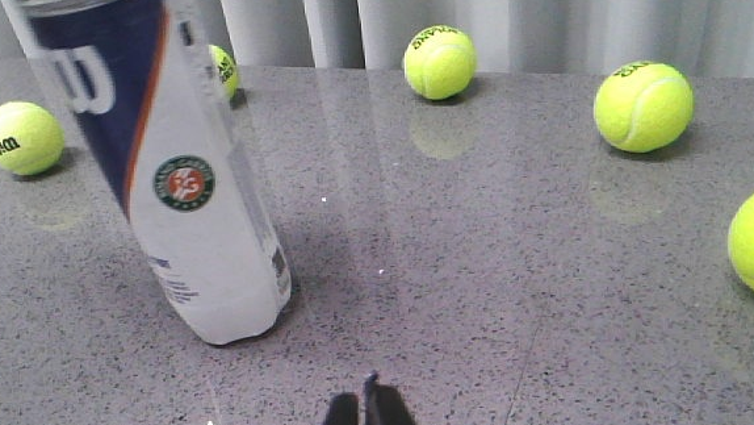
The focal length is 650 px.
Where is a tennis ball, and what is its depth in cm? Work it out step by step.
Position in the image: (645, 99)
Opposite edges: (643, 61), (643, 151)
Size in the image = 151 - 61 = 90 px
Physical size ≈ 6.4 cm
Depth = focal length · physical size / size in the image = 650 · 6.4 / 90 = 46.2 cm
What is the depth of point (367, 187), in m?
0.516
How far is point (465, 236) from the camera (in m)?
0.442
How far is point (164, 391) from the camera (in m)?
0.364
